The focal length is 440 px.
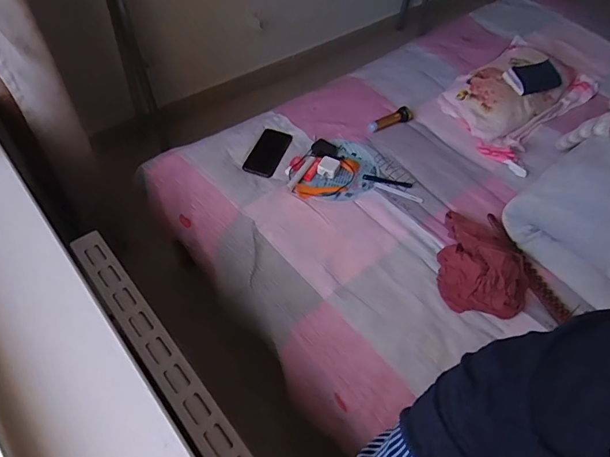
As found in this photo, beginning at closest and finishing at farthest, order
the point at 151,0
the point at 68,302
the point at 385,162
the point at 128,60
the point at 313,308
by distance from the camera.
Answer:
the point at 68,302 → the point at 313,308 → the point at 385,162 → the point at 128,60 → the point at 151,0

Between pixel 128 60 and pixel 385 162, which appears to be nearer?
pixel 385 162

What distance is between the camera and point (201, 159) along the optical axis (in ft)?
3.595

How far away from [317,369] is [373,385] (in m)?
0.113

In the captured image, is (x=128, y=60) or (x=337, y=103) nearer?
(x=337, y=103)

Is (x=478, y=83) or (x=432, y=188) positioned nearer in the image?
(x=432, y=188)

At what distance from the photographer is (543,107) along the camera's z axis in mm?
1313

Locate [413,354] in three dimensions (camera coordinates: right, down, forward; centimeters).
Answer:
(20.9, 24.4, 84.5)

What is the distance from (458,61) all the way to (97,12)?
4.288 feet

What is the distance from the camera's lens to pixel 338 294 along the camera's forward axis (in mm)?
915

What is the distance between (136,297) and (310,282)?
1.151 feet

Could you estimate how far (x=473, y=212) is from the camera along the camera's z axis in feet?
3.558

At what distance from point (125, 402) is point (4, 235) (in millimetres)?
337

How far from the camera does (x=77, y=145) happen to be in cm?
105.4

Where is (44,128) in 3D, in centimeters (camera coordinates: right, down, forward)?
(-56.2, -21.6, 98.9)

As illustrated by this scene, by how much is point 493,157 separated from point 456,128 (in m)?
0.146

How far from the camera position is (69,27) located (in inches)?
66.30

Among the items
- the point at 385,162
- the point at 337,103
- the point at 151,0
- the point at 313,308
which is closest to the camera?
the point at 313,308

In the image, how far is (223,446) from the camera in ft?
2.465

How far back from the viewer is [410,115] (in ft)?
4.176

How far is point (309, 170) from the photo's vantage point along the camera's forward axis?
1117mm

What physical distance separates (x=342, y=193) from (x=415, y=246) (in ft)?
0.734

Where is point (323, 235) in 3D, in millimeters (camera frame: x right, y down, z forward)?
(43, 16, 1002)
